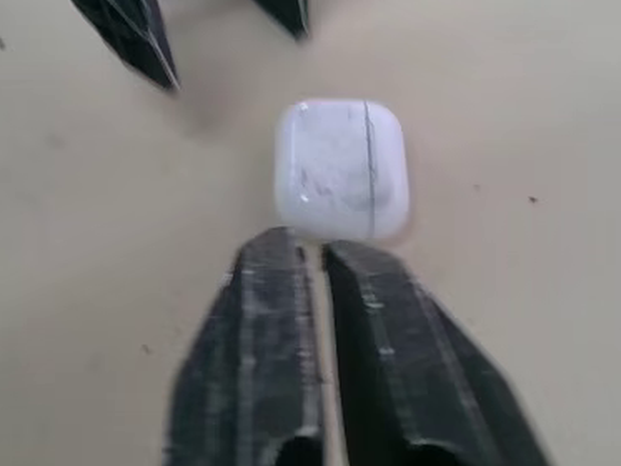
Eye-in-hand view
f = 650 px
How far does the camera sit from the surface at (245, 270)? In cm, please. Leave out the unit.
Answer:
8.2
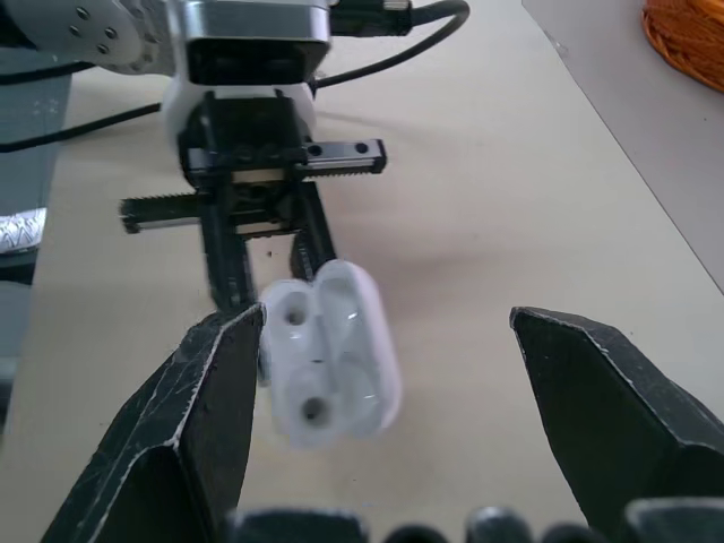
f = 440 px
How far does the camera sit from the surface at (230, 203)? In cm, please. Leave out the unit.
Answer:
16.6
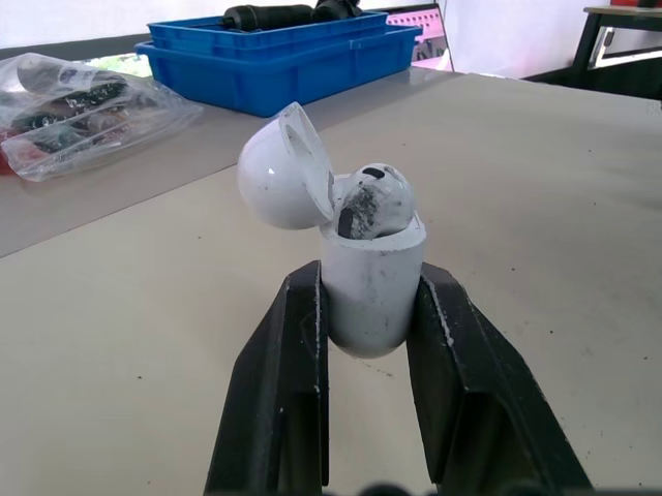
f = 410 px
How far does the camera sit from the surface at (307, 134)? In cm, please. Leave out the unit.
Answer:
7.8
